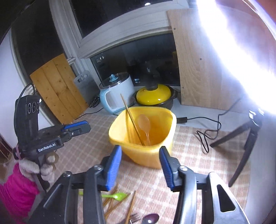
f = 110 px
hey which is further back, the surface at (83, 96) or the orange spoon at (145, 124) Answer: the surface at (83, 96)
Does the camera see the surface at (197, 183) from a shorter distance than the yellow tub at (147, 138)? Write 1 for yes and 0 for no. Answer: 1
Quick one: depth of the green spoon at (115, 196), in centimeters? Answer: 24.1 cm
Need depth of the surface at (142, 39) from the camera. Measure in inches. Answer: 16.6 in
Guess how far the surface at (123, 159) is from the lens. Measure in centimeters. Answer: 33.5 cm
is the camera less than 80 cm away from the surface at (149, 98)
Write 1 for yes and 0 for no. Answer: 1
